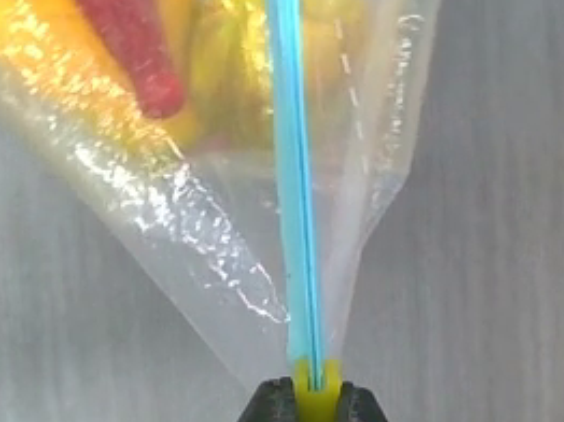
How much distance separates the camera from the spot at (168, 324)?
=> 32.5cm
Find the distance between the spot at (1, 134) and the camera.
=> 31.2cm
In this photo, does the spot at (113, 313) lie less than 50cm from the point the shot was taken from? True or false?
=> true
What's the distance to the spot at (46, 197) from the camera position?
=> 31.6cm
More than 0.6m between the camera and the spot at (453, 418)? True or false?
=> false
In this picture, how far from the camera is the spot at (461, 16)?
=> 34.7cm
